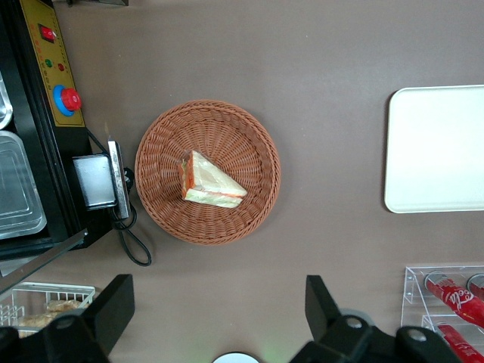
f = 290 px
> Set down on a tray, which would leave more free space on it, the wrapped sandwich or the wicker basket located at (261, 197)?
the wrapped sandwich
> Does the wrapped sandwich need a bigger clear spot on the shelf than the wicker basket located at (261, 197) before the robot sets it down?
no
